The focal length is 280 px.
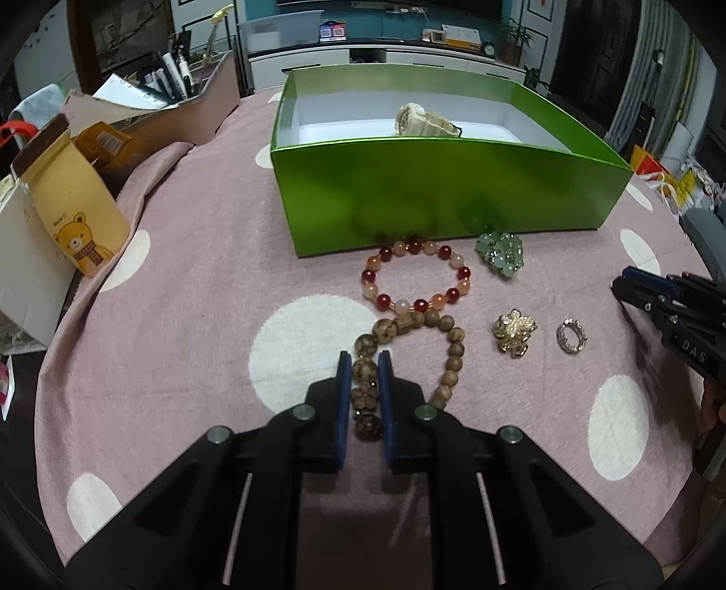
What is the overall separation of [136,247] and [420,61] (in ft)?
6.46

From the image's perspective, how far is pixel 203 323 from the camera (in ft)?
0.46

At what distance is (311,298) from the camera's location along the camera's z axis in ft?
0.50

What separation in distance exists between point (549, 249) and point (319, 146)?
0.18 m

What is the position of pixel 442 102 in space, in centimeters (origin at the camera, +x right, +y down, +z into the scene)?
(9.6, -22.3, 27.2)

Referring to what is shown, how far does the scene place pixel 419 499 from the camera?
9.4 cm

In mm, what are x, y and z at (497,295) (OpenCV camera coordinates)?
(81, 4, 154)

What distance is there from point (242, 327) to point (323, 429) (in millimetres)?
89

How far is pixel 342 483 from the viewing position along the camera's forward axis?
9.9 cm

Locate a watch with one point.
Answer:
(421,120)

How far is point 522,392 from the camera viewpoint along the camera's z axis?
0.12m

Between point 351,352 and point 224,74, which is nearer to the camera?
point 351,352

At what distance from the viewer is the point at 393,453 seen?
0.07 meters

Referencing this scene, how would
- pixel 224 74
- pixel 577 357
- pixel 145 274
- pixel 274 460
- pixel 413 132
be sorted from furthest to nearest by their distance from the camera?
pixel 224 74 → pixel 413 132 → pixel 145 274 → pixel 577 357 → pixel 274 460

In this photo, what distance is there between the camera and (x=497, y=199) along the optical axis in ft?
0.50

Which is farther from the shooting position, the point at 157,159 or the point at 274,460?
the point at 157,159

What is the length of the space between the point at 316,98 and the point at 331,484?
0.33 m

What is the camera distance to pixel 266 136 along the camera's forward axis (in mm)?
270
